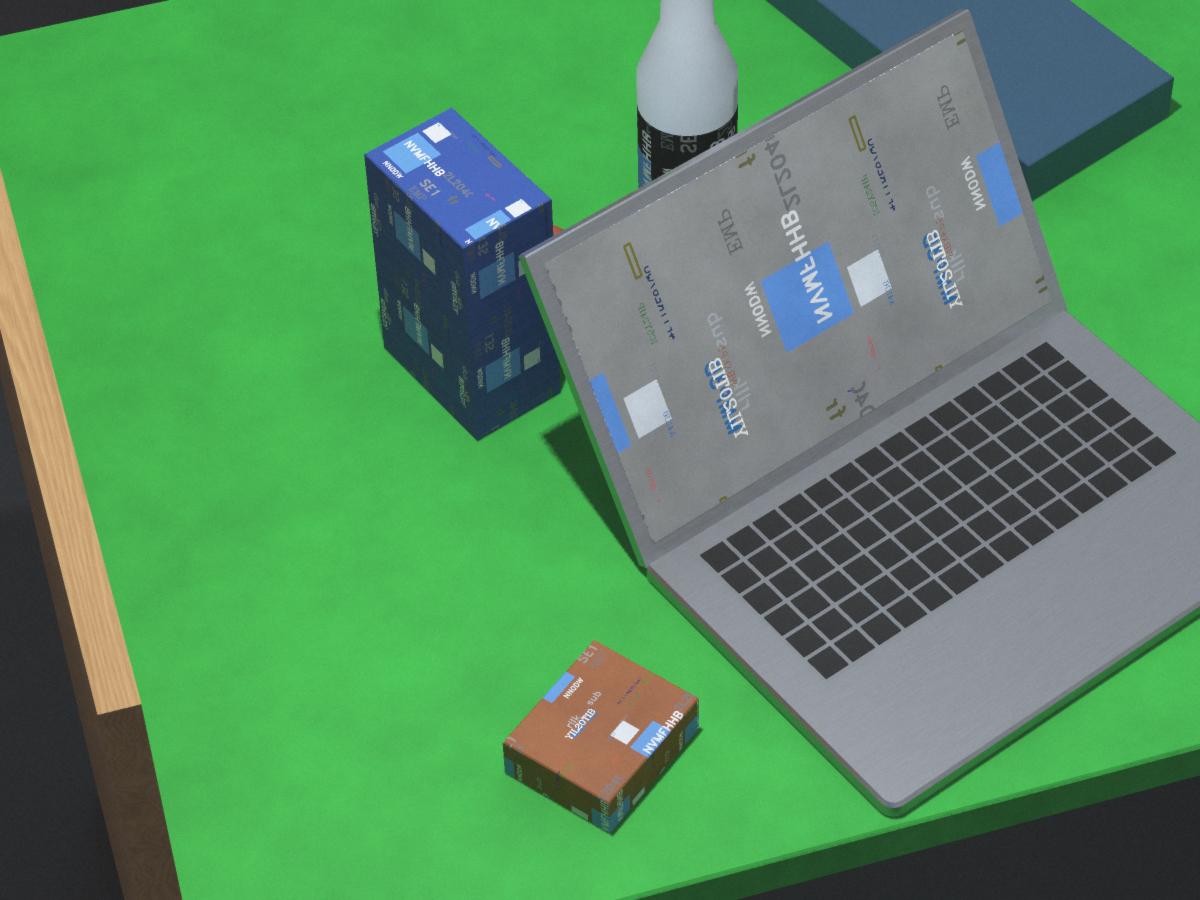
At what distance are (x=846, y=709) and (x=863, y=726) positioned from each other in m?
0.014

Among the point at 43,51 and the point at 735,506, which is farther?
the point at 43,51

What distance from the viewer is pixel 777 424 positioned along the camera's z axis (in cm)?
192.3

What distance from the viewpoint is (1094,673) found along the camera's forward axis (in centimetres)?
183.9

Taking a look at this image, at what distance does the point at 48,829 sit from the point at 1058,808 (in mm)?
1246

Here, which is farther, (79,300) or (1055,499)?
(79,300)

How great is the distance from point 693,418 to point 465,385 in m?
0.142

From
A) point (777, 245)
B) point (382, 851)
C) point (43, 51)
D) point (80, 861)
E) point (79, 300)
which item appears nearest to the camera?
point (382, 851)

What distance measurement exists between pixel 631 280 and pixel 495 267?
7.9 centimetres

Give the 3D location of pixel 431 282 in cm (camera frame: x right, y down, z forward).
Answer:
(-9.6, -9.5, 191.1)

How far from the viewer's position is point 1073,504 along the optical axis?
191.5 centimetres

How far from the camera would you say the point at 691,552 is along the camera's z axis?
1900 mm

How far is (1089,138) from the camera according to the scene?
2091 millimetres

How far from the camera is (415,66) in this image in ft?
7.171

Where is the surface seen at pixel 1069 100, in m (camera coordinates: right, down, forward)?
(0.294, -0.219, 2.100)

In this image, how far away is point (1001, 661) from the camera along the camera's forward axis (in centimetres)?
184.5

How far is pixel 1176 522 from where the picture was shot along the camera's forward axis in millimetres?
1906
